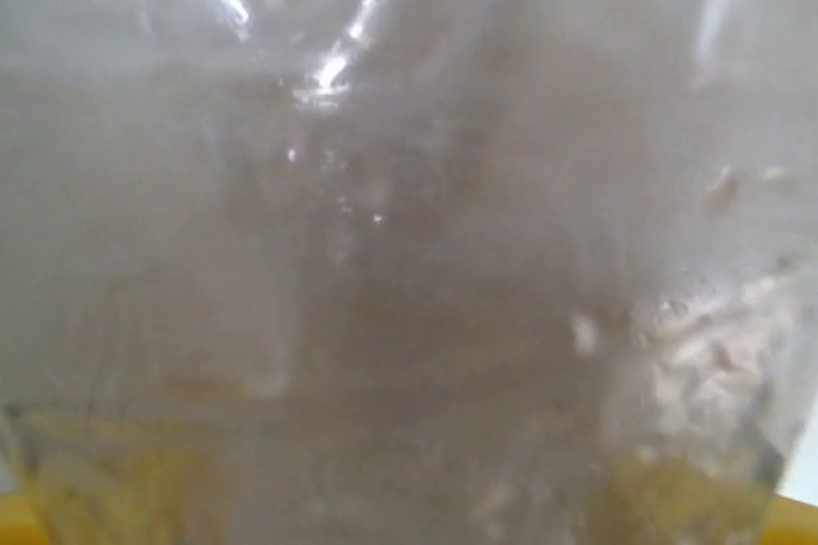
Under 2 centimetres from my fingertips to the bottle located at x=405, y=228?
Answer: No
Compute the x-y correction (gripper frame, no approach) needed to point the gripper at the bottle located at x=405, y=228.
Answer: Right by 0.1 centimetres; up by 3.0 centimetres
